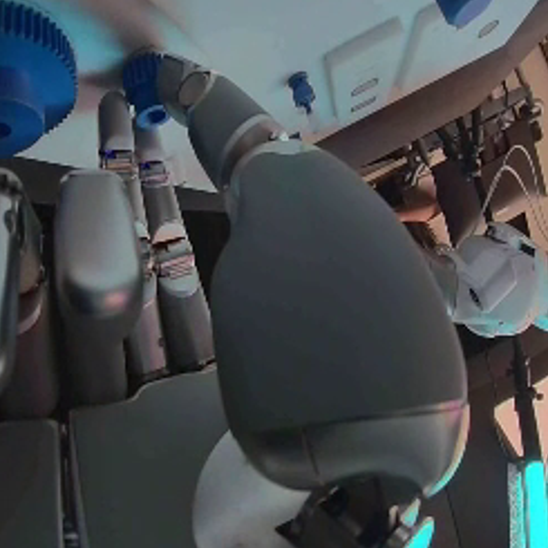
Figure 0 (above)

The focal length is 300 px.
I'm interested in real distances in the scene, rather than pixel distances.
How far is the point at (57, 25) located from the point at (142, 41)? Around 1.4 inches.
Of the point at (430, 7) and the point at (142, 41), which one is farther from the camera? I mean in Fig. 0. The point at (430, 7) is more distant.
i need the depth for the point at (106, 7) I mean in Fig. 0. Maybe 2.8 inches.
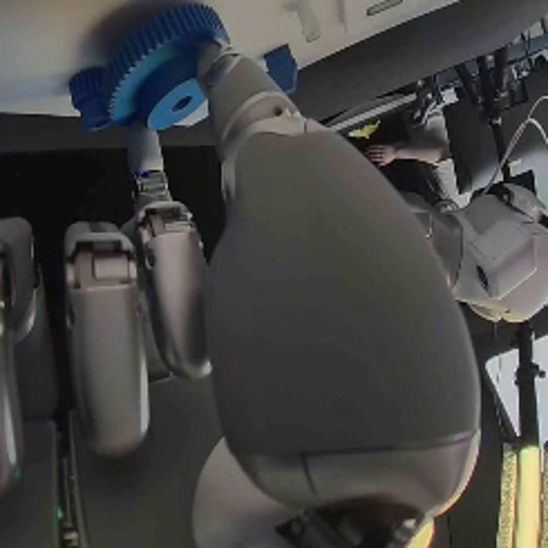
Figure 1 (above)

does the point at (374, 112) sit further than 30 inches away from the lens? yes
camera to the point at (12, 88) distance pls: I'd say 3.4 inches.
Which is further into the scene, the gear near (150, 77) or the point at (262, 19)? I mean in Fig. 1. The point at (262, 19), by depth.
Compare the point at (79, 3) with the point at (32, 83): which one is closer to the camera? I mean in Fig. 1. The point at (79, 3).
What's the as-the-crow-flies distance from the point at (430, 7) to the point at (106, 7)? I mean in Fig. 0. I'd say 7.1 inches.
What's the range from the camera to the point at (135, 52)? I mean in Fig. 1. Roughly 3.7 inches.
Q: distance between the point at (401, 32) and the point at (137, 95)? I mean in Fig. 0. About 6.0 inches, straight-line.
